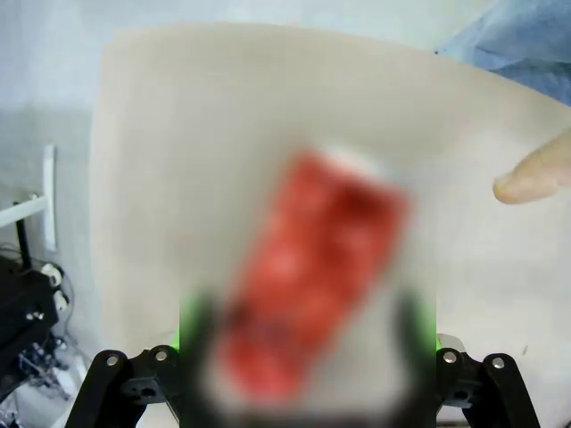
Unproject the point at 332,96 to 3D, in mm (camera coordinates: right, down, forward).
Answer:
(21, -60, 152)

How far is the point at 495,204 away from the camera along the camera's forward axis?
156 millimetres

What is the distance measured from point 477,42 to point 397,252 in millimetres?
603

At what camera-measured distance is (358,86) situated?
150 mm

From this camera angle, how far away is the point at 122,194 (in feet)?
0.581

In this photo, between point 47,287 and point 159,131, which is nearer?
point 159,131

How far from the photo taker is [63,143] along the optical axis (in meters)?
1.101

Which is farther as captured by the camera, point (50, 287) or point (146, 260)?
point (50, 287)

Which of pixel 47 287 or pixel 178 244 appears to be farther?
pixel 47 287

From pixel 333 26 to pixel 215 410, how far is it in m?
1.045

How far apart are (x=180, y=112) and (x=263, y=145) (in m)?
0.049

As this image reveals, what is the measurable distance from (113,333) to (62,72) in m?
1.355

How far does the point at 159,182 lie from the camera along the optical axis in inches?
6.81

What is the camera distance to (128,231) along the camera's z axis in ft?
0.600

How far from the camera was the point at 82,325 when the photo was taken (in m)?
1.345

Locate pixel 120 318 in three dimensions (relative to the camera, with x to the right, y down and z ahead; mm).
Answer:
(-120, 71, 202)

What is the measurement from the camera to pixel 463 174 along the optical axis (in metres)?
0.154
